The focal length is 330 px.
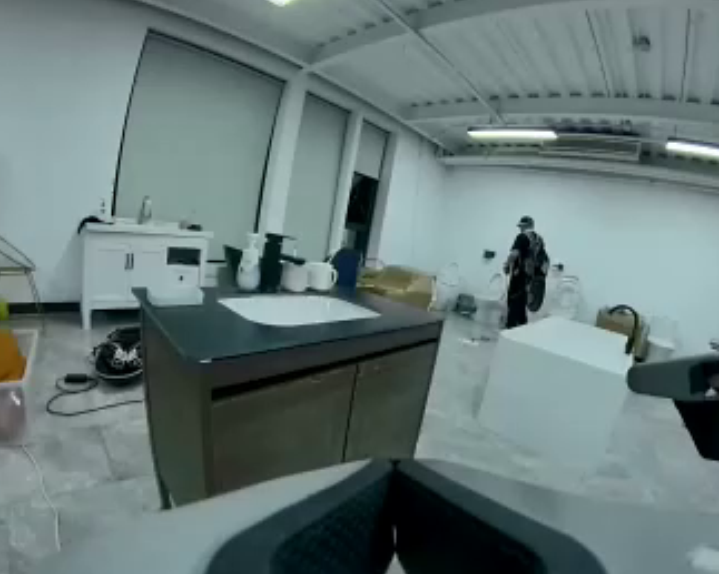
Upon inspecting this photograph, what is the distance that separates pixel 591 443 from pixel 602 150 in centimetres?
387.2

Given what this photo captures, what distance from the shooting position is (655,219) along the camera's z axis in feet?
11.66

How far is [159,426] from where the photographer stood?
78.6cm

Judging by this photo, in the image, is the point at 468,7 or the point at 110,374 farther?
the point at 468,7

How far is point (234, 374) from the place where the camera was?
564 mm

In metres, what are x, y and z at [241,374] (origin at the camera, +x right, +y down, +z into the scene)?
(-0.212, 0.156, 0.575)

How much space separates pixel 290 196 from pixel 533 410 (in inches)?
137.36

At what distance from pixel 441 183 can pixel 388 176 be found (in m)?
1.39

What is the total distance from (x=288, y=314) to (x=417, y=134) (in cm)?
518.7

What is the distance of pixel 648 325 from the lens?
11.471ft

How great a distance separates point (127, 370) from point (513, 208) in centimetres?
533.3

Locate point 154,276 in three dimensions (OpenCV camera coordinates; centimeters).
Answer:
(-167.6, -9.0, 254.9)

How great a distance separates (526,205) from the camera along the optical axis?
4849mm

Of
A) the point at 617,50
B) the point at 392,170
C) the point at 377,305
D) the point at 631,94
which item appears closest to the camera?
the point at 377,305

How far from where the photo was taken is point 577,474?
140.4cm

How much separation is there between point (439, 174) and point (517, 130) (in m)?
2.17

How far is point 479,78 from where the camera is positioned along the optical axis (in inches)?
129.24

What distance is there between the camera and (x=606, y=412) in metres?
1.40

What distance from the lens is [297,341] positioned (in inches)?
26.16

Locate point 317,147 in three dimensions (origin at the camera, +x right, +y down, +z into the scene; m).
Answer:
(-0.562, -1.796, 4.162)

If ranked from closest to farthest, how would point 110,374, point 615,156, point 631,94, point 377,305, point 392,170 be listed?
1. point 377,305
2. point 110,374
3. point 631,94
4. point 615,156
5. point 392,170

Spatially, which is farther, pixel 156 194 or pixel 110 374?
pixel 156 194

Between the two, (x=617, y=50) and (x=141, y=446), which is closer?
(x=141, y=446)
